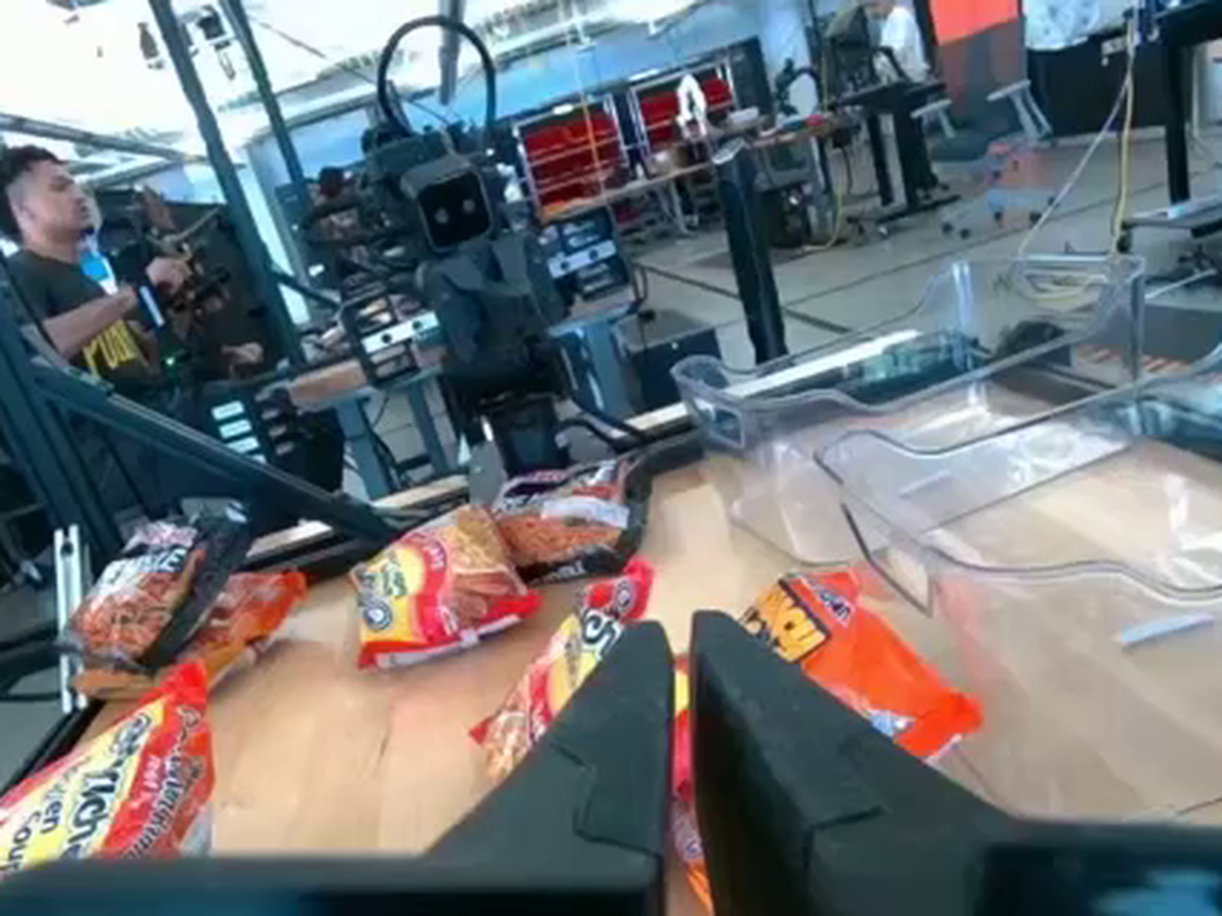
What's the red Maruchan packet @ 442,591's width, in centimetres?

10.0cm

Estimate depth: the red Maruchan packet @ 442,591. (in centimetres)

57.2cm

